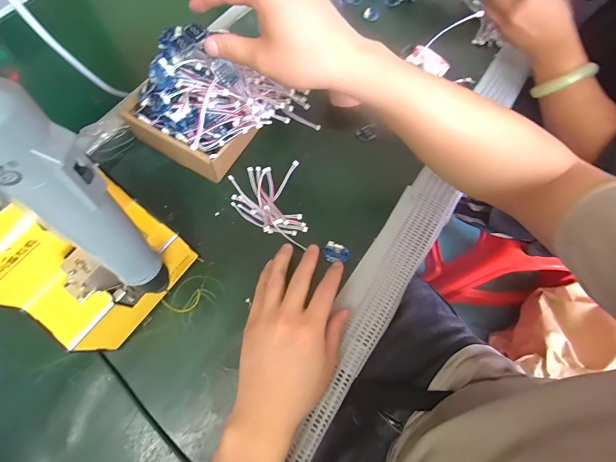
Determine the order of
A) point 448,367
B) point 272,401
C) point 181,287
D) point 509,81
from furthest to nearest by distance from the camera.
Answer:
point 509,81 > point 448,367 > point 181,287 > point 272,401

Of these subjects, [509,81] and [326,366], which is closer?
[326,366]

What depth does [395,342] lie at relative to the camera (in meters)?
0.49

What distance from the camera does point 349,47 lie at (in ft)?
0.72

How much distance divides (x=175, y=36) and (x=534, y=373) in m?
0.96

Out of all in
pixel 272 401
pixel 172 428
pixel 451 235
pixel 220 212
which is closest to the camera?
pixel 272 401

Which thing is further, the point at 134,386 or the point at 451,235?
the point at 451,235

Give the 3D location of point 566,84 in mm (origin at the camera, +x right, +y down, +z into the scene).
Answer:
(331, -189, 411)

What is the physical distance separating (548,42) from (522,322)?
2.283ft

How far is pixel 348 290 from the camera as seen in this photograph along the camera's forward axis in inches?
13.65

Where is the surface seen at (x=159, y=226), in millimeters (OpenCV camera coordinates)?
(-137, -4, 282)

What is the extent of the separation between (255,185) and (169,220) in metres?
0.11

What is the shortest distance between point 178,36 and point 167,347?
0.32 m

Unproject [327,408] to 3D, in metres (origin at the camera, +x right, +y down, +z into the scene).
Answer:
(0.017, 0.169, 0.306)

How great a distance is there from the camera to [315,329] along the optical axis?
0.28 metres

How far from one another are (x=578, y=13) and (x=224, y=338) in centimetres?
80.8

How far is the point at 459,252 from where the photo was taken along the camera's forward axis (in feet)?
3.48

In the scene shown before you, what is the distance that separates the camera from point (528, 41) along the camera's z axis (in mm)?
414

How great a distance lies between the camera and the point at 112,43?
642mm

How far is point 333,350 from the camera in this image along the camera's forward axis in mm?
290

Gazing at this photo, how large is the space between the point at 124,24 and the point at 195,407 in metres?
0.76

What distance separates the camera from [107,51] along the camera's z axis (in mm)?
640

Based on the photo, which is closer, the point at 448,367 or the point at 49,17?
the point at 448,367
